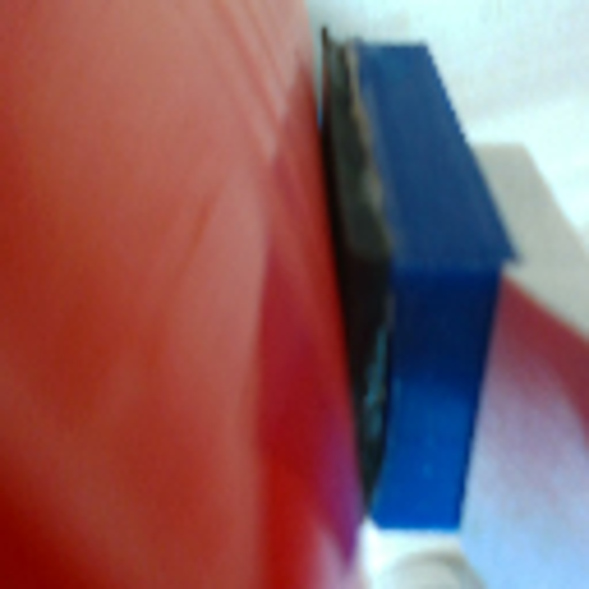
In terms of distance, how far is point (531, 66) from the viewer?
24.2cm

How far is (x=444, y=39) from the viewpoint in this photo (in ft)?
0.766

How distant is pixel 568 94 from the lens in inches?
9.81

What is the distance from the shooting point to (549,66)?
0.242 meters

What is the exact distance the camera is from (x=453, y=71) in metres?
0.241

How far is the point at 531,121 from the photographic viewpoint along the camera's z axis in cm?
25.5

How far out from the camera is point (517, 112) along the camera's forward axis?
0.827 ft

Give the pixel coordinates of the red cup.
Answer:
(163,301)
